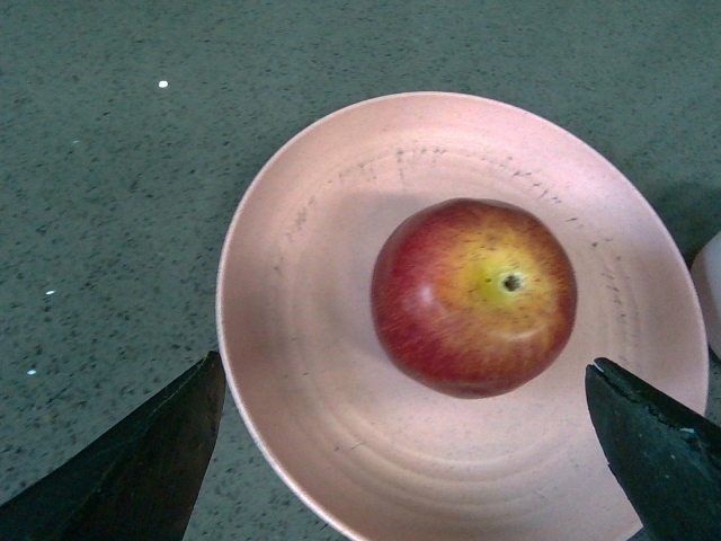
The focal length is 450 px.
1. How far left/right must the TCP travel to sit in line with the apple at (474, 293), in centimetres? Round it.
3cm to the right.
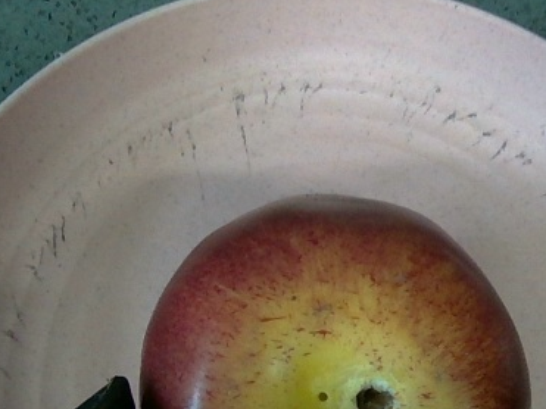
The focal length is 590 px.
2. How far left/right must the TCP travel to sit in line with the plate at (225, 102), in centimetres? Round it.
3cm to the left.
